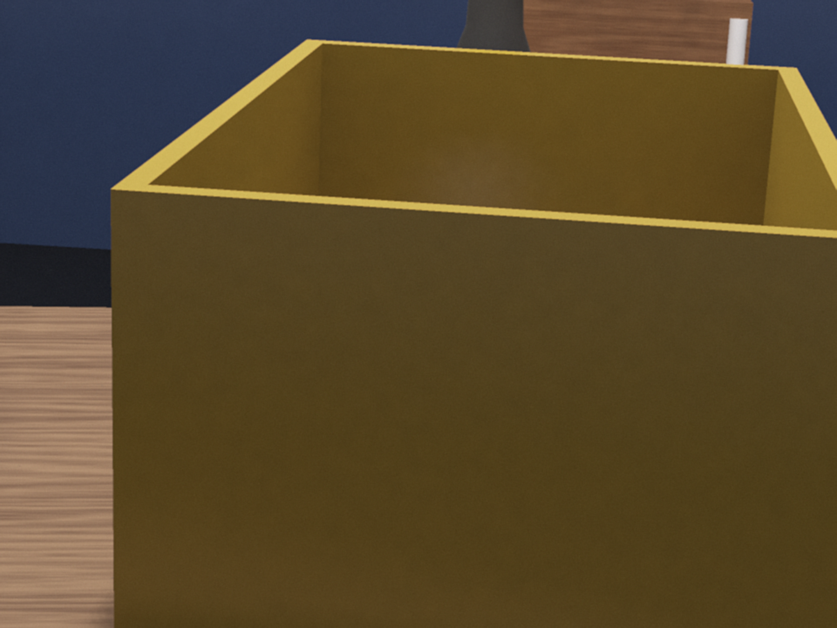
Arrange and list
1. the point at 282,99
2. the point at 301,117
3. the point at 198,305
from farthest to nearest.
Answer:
the point at 301,117 > the point at 282,99 > the point at 198,305

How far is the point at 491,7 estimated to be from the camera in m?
0.991

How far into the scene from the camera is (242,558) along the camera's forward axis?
64.9 centimetres

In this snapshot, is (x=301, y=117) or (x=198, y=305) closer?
(x=198, y=305)

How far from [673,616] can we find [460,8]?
148.11 inches

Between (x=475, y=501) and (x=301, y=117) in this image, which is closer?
(x=475, y=501)

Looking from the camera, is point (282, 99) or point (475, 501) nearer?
point (475, 501)

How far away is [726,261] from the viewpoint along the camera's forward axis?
0.598m

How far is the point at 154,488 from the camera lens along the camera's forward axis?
2.116ft

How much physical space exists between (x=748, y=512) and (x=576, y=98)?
1.265 feet

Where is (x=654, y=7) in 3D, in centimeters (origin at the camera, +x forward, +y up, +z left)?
(286.2, 48.2, -37.1)

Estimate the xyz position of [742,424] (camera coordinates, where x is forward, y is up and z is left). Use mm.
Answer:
(613, -37, -109)

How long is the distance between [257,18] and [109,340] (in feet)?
11.228

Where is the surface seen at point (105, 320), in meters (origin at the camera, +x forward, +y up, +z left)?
(1.049, -0.004, 0.180)

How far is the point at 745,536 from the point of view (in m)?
0.624

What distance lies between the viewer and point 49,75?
14.543 feet

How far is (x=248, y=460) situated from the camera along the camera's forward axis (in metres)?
0.638

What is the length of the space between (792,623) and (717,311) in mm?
116

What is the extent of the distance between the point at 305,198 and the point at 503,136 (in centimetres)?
37.0

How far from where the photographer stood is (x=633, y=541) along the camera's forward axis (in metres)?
0.629

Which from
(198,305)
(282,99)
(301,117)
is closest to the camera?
(198,305)

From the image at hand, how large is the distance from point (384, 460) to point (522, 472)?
4.8cm

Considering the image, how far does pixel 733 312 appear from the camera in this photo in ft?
1.977
